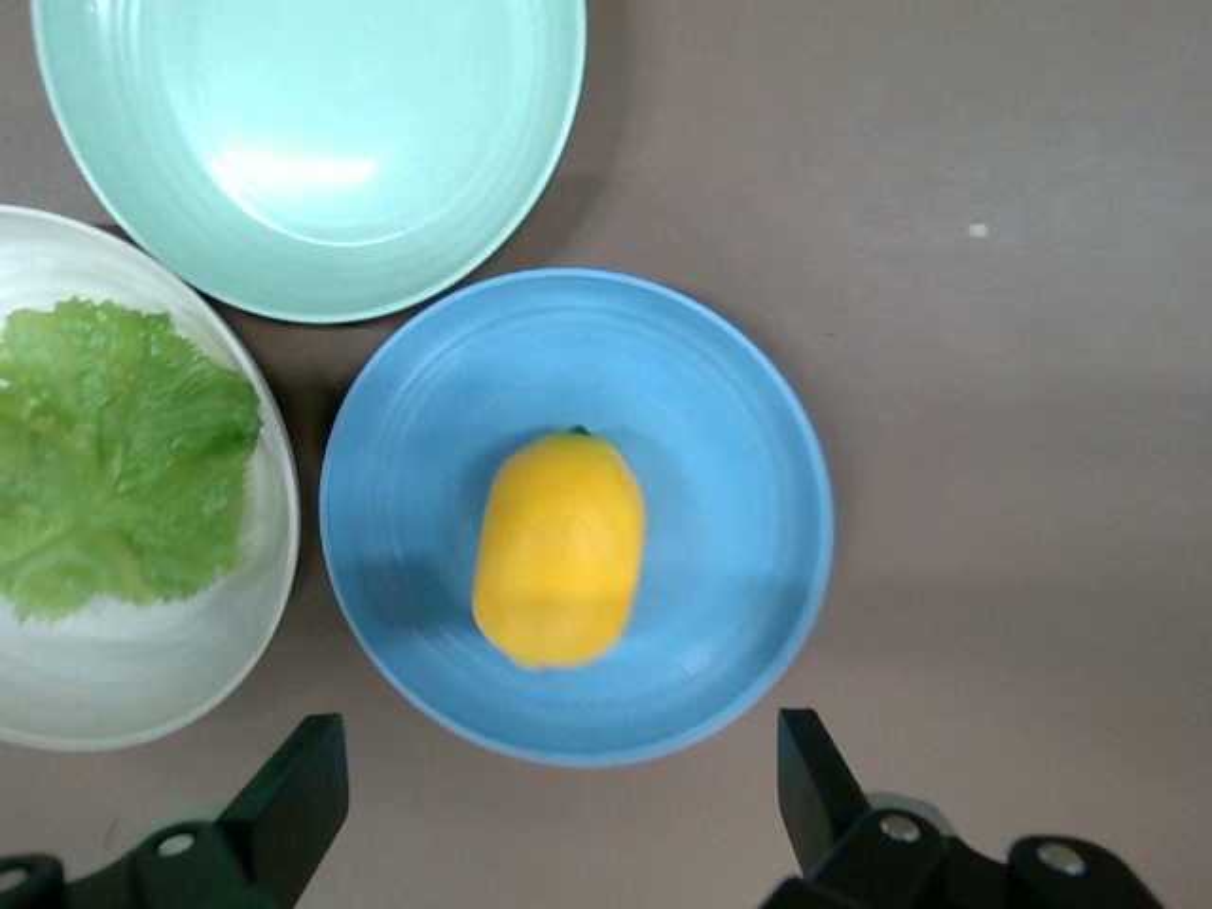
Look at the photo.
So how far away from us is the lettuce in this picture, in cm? Its depth is about 29 centimetres.
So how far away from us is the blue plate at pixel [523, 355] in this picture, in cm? Its depth is about 28 centimetres.
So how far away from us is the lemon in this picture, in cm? Its depth is about 25 centimetres.
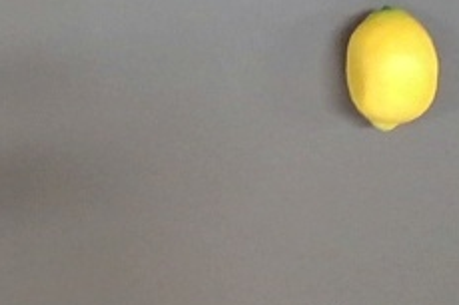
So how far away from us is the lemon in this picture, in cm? Its depth is about 55 centimetres.
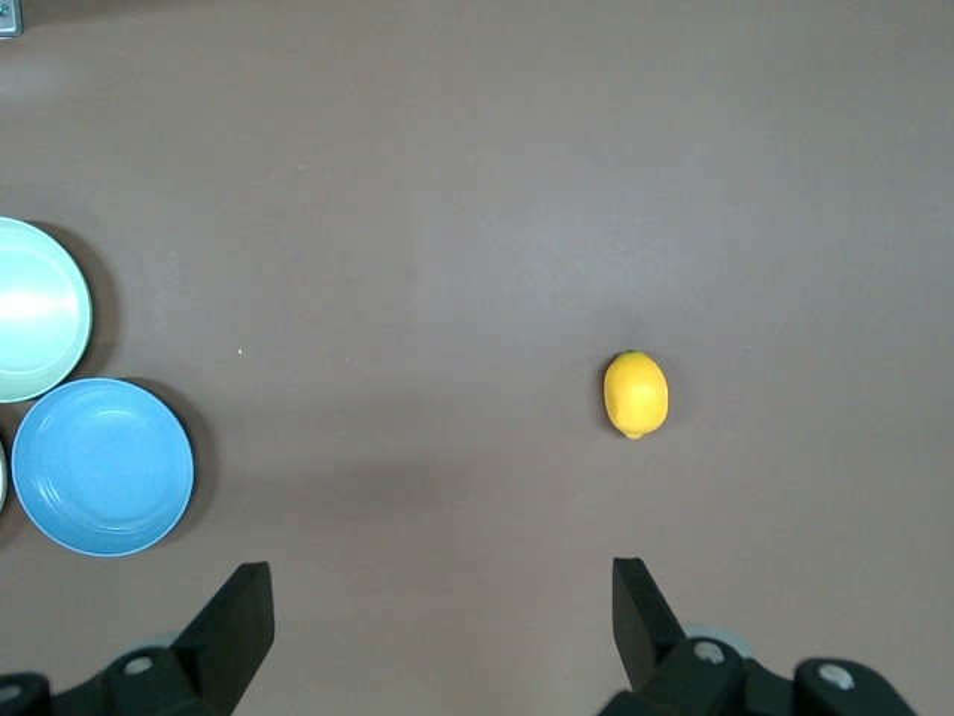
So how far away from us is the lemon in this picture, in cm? Its depth is about 58 centimetres.
